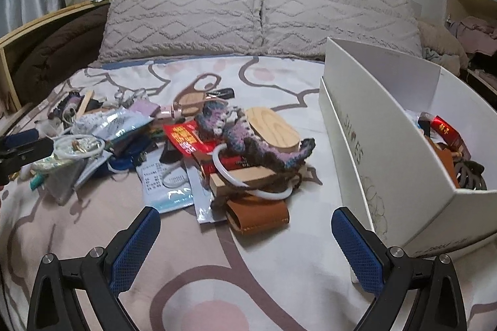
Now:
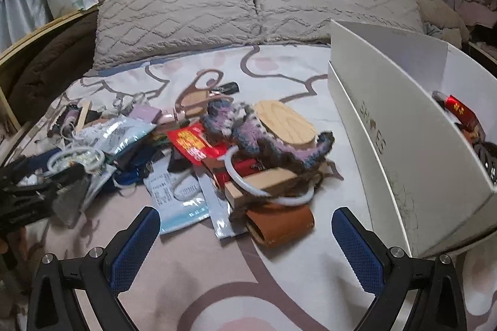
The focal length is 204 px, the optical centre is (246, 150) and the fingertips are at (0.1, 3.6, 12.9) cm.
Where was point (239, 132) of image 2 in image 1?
[229, 132]
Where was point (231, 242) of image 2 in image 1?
[210, 229]
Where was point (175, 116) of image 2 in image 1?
[172, 113]
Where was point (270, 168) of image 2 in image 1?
[253, 166]
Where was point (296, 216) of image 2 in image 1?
[272, 210]
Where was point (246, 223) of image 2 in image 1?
[226, 212]
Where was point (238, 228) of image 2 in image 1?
[218, 215]
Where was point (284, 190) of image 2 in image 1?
[263, 185]
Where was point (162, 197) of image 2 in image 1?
[152, 183]
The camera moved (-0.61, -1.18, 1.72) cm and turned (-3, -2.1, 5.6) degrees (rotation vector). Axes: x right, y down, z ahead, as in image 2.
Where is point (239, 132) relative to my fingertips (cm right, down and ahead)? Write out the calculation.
In image 1: (229, 132)
Lens distortion: small
Corrected for the turn = (229, 132) rotated by (3, 2.1, -5.6) degrees = (234, 123)
Disparity in y = 123 - 132 = -9 px, too small to triangulate
Estimated depth ≈ 20.4 cm
Right of the camera = (x - centre x) × depth / focal length = (239 - 246) × 20.4 / 204 = -0.7 cm
Down from the camera = (y - centre y) × depth / focal length = (132 - 150) × 20.4 / 204 = -1.8 cm
Offset = (right, down, depth) - fingertips = (-0.7, -1.8, 20.4) - (0.1, 3.6, 12.9) = (-0.8, -5.4, 7.5) cm
Is that point where the fingertips would close? no
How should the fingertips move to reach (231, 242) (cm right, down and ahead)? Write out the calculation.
In image 1: (210, 229)
Lens distortion: small
Corrected for the turn = (210, 229) rotated by (3, 2.1, -5.6) degrees = (225, 219)
Disparity in y = 219 - 242 = -23 px
Pixels from centre = 219 - 150 = 69 px
Depth = (focal length × move down - pixels from centre × move ahead) / disparity = (204 × (-1.18) - 69 × 1.72) / (-23) = (-240.72 - 118.68) / (-23) = -359.4 / (-23) = 15.6 cm
Right of the camera ≈ -1.3 cm
Down from the camera ≈ 7.7 cm
Offset = (right, down, depth) - fingertips = (-1.3, 7.7, 15.6) - (0.1, 3.6, 12.9) = (-1.4, 4.1, 2.7) cm
Is that point where the fingertips would close? no
